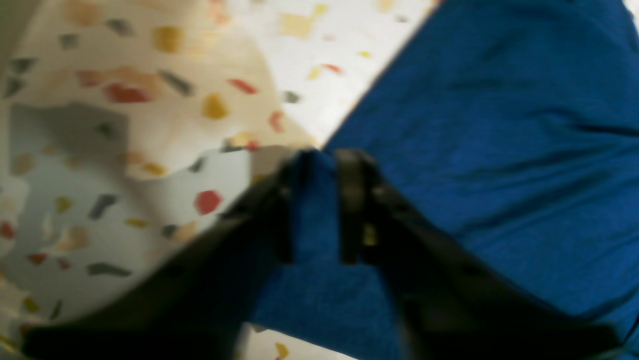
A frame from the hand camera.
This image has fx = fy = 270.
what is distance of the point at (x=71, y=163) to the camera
0.128 metres
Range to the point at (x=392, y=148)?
0.169 metres
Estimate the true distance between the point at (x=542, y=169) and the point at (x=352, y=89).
0.155 metres
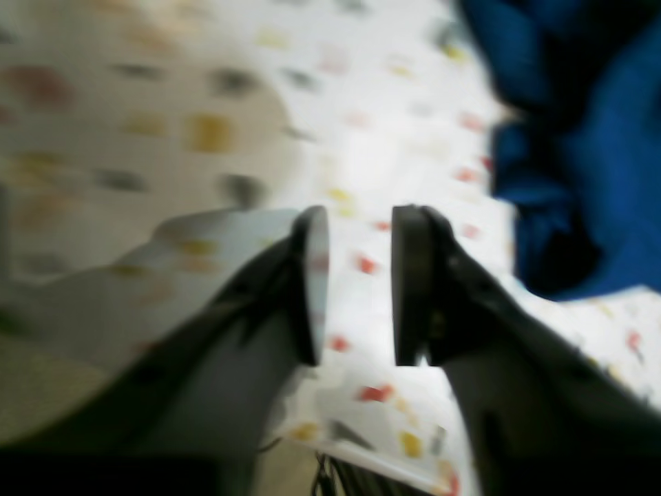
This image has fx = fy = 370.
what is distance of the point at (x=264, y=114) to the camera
0.149 metres
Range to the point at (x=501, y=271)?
0.189 metres
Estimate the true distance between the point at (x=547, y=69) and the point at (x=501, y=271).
0.104 metres
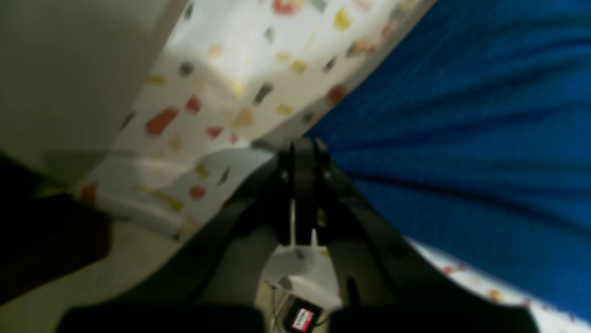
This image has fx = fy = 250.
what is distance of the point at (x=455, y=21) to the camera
0.181 metres
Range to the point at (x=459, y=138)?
0.185 metres
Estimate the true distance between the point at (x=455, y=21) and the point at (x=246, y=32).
0.150 metres
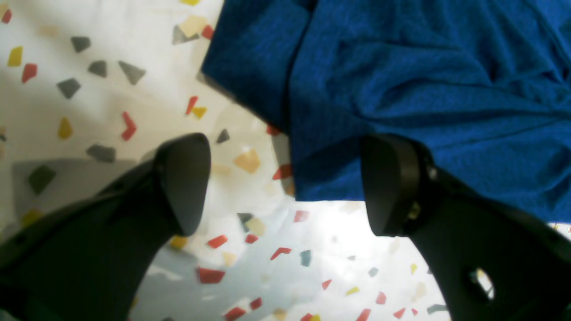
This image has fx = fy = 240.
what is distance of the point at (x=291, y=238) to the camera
0.137 metres
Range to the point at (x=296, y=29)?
0.118 metres
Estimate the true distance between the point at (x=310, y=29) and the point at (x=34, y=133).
0.130 metres
